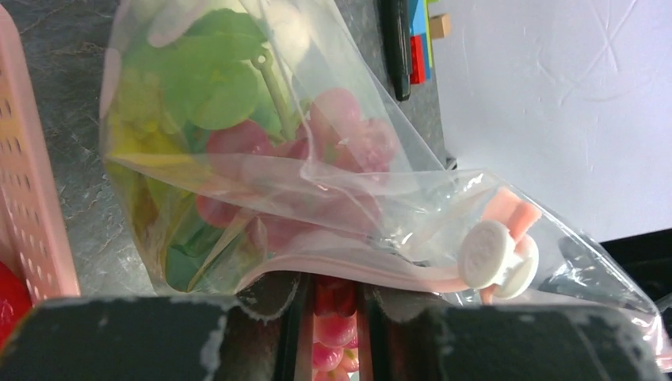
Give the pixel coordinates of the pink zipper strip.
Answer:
[357, 269]

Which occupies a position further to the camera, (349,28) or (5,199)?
(349,28)

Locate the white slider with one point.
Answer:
(491, 257)

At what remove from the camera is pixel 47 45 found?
193mm

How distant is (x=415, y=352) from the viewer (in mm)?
40

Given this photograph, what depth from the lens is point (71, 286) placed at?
0.143 m

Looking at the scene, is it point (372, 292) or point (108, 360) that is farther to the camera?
point (372, 292)

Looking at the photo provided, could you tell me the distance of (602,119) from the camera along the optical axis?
518mm

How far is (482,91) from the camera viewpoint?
1.971 feet

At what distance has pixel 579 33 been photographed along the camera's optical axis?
485mm

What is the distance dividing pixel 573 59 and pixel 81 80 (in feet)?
1.962

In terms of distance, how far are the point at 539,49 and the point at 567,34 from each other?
40 mm

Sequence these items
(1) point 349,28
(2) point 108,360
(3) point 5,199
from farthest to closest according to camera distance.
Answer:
(1) point 349,28, (3) point 5,199, (2) point 108,360

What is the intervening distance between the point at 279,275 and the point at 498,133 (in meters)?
0.624

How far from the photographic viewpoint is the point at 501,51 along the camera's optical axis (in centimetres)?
55.3

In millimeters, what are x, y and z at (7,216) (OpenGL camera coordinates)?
(-170, -13, -173)

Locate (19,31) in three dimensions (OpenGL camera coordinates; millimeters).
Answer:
(-173, 86, -183)

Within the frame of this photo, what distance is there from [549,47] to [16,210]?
0.627 metres

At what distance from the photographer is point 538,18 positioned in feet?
1.651
